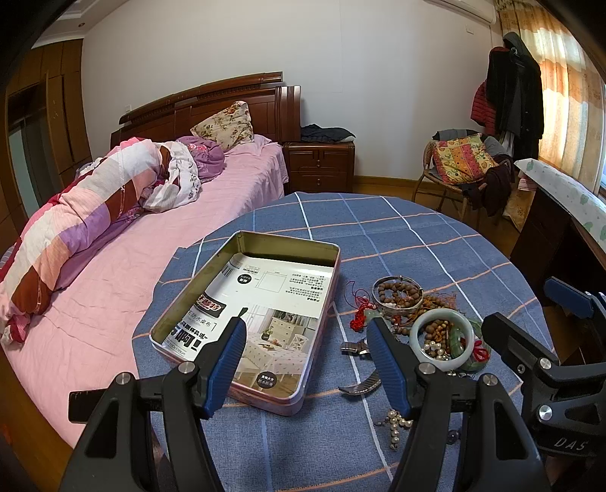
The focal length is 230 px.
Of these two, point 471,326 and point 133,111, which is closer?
point 471,326

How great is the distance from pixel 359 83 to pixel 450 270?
1936mm

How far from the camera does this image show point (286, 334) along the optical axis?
0.238 m

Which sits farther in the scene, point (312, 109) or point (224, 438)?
point (312, 109)

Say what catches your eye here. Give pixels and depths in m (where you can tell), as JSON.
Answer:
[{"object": "nightstand", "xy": [320, 165], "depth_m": 1.633}, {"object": "open pink tin box", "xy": [224, 300], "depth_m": 0.271}, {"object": "pale bangle", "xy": [420, 346]}, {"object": "bed", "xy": [152, 235], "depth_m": 0.682}]

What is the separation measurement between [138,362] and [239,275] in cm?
17.7

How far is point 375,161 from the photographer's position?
1951mm

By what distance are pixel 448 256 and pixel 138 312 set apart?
0.635m

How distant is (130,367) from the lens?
12.63 inches

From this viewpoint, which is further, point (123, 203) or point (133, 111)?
point (133, 111)

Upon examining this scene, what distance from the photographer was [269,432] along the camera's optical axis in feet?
0.514

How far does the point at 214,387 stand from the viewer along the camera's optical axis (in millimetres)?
68

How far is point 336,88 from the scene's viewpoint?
1.545 metres

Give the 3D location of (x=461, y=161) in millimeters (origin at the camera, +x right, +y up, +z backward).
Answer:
(971, 619, -1115)

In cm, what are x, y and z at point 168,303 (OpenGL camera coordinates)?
(-17.8, -5.6, -26.3)

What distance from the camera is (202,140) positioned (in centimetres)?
112.7

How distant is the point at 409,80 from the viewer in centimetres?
141.1

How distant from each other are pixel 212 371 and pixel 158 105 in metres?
2.429
